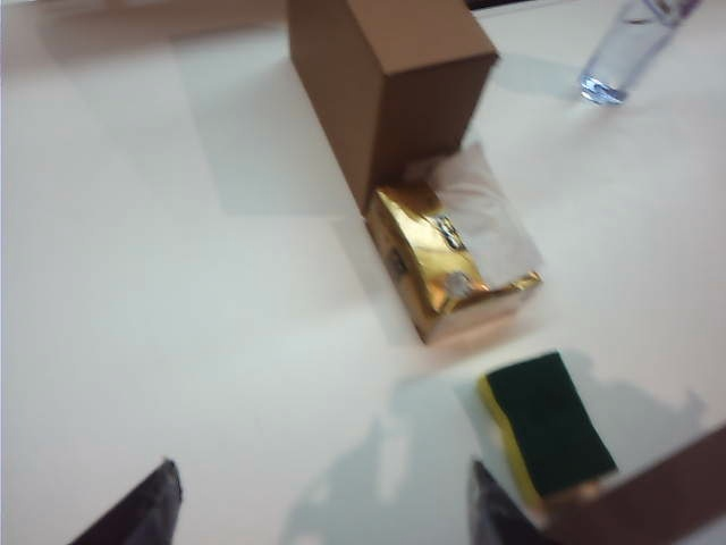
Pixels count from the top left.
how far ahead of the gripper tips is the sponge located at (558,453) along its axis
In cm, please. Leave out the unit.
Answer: 21.2
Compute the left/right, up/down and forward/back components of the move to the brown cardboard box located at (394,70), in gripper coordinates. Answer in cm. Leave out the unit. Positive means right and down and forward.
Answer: [2.1, -3.0, 31.1]
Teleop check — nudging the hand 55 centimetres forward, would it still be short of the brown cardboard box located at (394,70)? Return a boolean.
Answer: false
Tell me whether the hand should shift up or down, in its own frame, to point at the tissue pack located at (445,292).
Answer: down
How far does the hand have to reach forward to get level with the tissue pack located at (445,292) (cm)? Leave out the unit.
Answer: 28.6
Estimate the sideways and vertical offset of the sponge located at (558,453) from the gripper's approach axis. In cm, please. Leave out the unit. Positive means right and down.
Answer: [14.7, 22.8]
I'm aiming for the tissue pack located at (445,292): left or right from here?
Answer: right
